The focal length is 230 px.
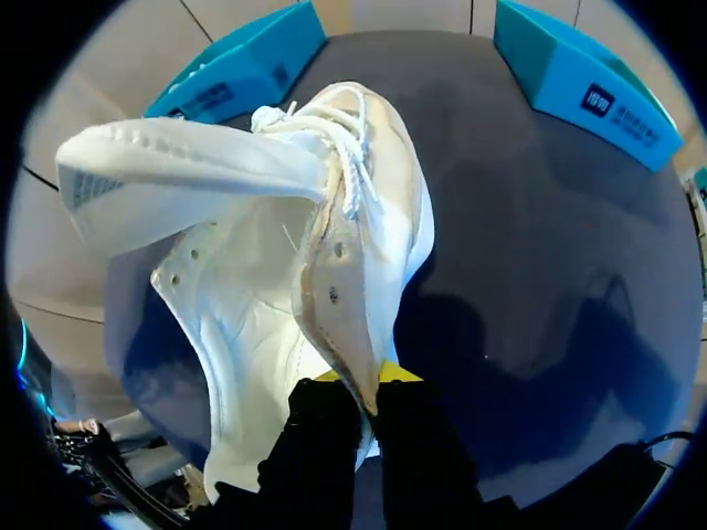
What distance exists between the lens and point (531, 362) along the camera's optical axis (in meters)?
0.167

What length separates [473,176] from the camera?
0.706 feet

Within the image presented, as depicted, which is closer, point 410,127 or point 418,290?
point 418,290

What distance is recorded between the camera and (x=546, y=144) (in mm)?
207

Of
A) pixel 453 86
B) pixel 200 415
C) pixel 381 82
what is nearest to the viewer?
pixel 200 415

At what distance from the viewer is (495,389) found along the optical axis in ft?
0.557

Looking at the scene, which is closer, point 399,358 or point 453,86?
point 399,358

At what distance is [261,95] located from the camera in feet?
0.920

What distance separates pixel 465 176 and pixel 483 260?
0.093 m

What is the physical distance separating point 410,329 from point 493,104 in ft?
1.062

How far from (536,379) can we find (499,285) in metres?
0.103

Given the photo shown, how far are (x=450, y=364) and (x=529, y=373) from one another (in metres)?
0.084

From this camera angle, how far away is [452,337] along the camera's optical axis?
189 millimetres

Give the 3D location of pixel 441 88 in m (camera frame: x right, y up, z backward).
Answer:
(0.106, 0.268, -0.251)

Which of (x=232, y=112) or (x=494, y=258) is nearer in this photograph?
(x=494, y=258)

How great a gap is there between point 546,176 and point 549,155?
0.140 feet

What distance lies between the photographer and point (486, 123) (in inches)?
8.94

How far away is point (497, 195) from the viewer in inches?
8.12

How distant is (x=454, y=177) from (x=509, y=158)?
0.082 m

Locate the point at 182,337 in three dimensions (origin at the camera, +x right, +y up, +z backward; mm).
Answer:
(-264, -93, -242)

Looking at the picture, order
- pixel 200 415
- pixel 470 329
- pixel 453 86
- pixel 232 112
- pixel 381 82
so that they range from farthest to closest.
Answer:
pixel 232 112, pixel 381 82, pixel 453 86, pixel 200 415, pixel 470 329

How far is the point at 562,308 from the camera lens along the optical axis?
0.559 feet

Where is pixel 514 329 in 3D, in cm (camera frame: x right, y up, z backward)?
(13.3, -5.3, -17.8)
